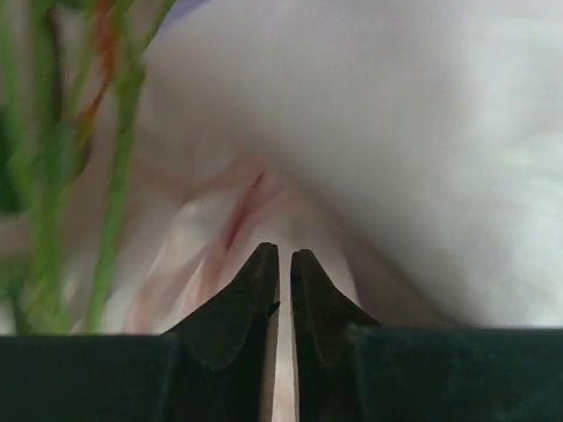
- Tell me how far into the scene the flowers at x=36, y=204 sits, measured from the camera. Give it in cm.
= 17.1
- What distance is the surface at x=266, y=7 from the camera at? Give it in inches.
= 7.2
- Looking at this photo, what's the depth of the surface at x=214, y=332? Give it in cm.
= 8.2
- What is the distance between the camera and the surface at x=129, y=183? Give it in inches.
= 7.2
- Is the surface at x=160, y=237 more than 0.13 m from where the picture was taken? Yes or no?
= Yes.
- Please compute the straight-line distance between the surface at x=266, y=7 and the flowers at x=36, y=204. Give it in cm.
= 10.8
